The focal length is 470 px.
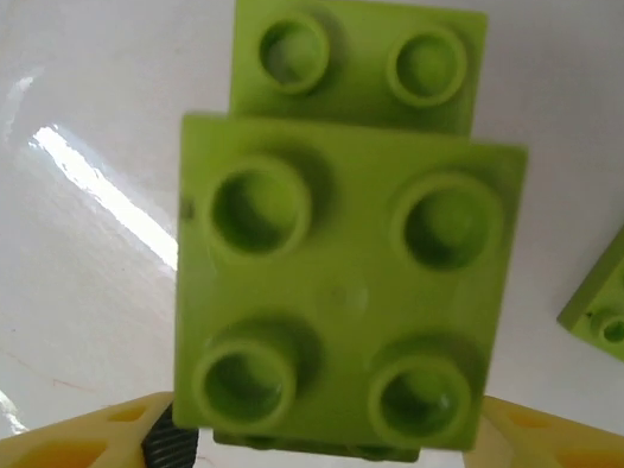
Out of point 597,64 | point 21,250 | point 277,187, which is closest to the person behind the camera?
point 277,187

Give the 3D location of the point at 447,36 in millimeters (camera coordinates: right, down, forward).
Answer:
(18, -26, 62)

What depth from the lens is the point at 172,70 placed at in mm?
134

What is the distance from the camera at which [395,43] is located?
62 mm

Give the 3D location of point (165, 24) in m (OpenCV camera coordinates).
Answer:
(-0.041, -0.058, 0.131)

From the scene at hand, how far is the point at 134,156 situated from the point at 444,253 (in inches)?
4.24

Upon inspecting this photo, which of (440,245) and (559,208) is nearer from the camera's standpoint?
(440,245)

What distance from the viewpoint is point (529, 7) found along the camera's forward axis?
0.125m

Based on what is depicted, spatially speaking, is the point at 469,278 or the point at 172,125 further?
the point at 172,125

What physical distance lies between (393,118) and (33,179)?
12.3cm

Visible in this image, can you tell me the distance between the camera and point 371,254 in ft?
0.204

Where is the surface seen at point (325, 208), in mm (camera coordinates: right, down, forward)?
(2, -3, 61)

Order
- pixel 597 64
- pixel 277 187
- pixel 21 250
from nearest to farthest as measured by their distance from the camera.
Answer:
pixel 277 187, pixel 597 64, pixel 21 250

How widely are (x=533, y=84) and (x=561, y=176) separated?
2.8 cm

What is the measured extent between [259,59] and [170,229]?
0.090m

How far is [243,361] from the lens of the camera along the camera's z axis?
0.066 m

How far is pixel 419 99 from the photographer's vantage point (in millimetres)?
65

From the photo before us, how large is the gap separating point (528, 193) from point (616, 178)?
26 millimetres

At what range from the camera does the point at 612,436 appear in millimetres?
70

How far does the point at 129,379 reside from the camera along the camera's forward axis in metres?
0.157

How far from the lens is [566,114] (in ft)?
0.429

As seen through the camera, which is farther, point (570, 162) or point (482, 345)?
point (570, 162)
